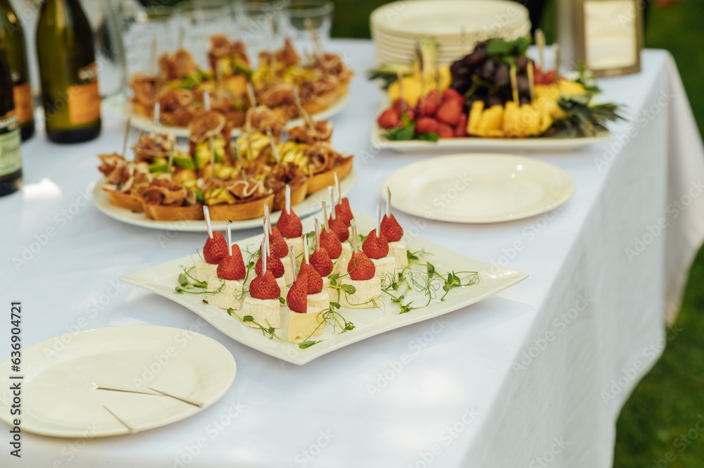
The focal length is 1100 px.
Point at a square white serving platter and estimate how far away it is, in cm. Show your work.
Pixel: (357, 316)
Opposite edges: (120, 279), (526, 276)
Apparent size = √((526 - 120)² + (279 - 276)²) = 406 px
True size ≈ 38.5 cm
Depth = focal length × true size / apparent size = 1100 × 38.5 / 406 = 104.3 cm
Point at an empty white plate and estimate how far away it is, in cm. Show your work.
Pixel: (479, 188)
Opposite edges: (381, 189), (573, 186)
Apparent size = √((573 - 381)² + (189 - 186)²) = 192 px
True size ≈ 23.4 cm
Depth = focal length × true size / apparent size = 1100 × 23.4 / 192 = 134.1 cm
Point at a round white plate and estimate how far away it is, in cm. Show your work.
Pixel: (200, 224)
Opposite edges: (97, 207), (350, 188)
Apparent size = √((350 - 97)² + (207 - 188)²) = 254 px
True size ≈ 29.1 cm
Depth = focal length × true size / apparent size = 1100 × 29.1 / 254 = 126.0 cm
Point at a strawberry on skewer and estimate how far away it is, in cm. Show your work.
Pixel: (263, 295)
Opposite edges: (262, 326), (265, 231)
Apparent size = √((265 - 262)² + (326 - 231)²) = 95 px
True size ≈ 8.7 cm
Depth = focal length × true size / apparent size = 1100 × 8.7 / 95 = 100.7 cm
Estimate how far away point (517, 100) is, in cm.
150.7
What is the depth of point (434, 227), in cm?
125.1
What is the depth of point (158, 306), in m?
1.096
